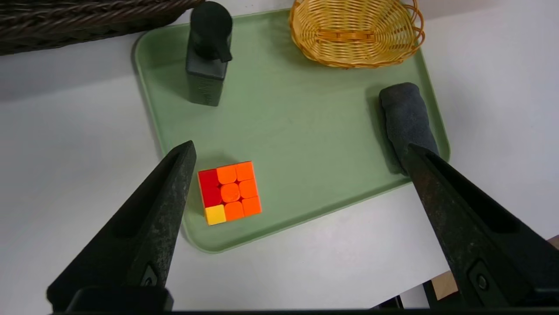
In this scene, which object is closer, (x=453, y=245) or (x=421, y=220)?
(x=453, y=245)

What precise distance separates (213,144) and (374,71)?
0.810ft

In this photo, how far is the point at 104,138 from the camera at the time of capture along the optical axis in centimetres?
31.2

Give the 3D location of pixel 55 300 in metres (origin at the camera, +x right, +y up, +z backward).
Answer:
(-0.048, -0.030, -0.060)

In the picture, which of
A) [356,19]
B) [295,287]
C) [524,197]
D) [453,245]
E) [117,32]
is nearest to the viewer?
[453,245]

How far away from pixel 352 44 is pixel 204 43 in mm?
232

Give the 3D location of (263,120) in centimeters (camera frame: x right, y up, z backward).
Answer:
(-1.9, 4.9, -35.4)

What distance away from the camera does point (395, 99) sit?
0.36 metres

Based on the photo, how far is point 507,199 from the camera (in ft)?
1.44

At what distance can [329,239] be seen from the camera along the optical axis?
36.4 centimetres

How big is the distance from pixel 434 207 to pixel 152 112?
302 mm

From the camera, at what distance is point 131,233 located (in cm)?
7.7

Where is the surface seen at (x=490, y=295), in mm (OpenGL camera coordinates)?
(57, -37, -75)

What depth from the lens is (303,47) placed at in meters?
0.34

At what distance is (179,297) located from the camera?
1.039 ft

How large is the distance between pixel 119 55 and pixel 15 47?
0.299ft

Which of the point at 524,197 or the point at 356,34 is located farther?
the point at 524,197

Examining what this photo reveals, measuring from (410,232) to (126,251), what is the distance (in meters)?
0.40

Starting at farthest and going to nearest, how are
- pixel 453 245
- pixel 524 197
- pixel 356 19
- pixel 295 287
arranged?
pixel 524 197, pixel 356 19, pixel 295 287, pixel 453 245

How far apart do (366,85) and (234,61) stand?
183 mm

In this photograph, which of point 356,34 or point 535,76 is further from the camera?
point 535,76

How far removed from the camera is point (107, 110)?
1.033 ft

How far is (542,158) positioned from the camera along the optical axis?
461 millimetres
